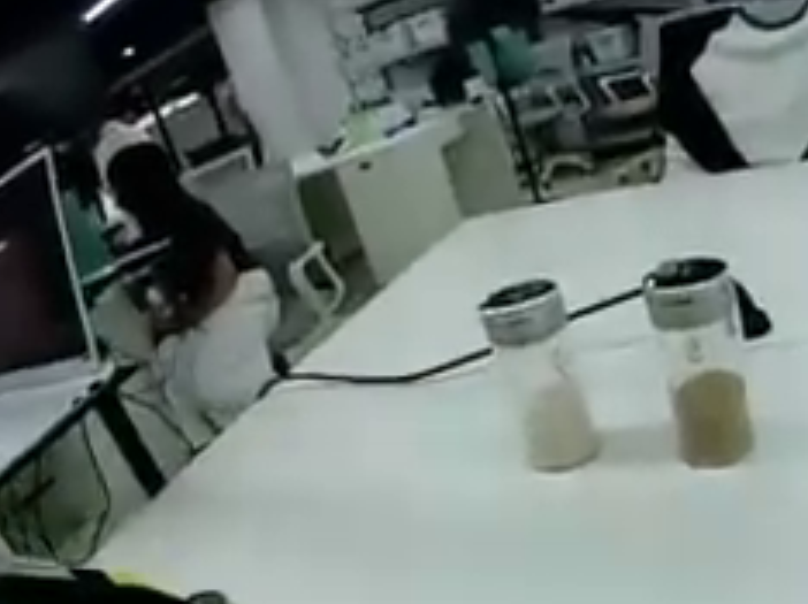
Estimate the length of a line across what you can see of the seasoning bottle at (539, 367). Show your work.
Actual size: about 13.0 cm
Edges: (514, 284), (571, 468)
Size in pixels = sqrt((571 - 514)^2 + (468 - 284)^2) = 193 px
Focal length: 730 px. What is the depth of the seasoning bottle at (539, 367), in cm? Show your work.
Depth = focal length * actual size / size in pixels = 730 * 13.0 / 193 = 49.2 cm
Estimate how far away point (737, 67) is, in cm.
110.1
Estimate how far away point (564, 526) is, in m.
0.44
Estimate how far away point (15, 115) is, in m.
1.60
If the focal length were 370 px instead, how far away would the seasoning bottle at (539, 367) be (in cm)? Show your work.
Depth = focal length * actual size / size in pixels = 370 * 13.0 / 193 = 24.9 cm
